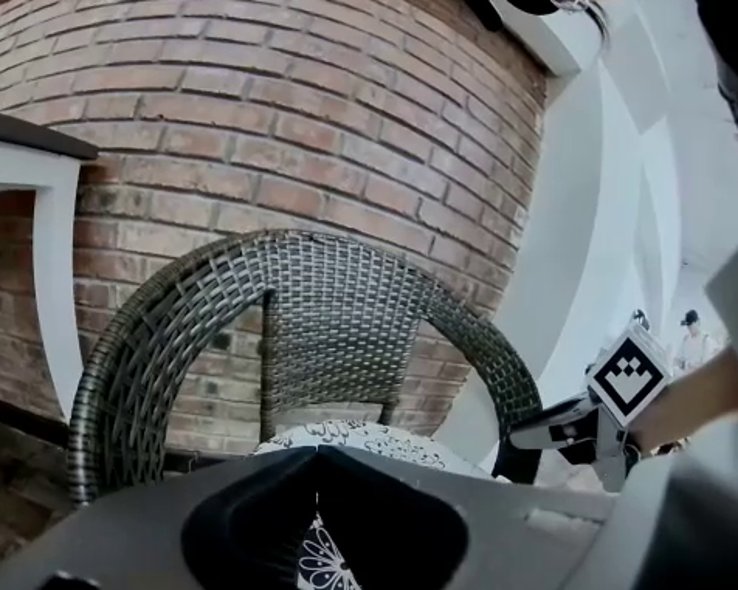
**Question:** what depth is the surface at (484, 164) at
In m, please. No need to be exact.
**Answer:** 0.53m

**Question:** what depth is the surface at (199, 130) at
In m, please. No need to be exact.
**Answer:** 0.29m

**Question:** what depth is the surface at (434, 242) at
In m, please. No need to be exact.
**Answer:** 0.53m

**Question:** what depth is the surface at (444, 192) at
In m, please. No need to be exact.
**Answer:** 0.51m

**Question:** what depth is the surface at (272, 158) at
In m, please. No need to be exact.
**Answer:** 0.36m

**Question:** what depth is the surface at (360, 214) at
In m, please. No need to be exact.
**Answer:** 0.44m

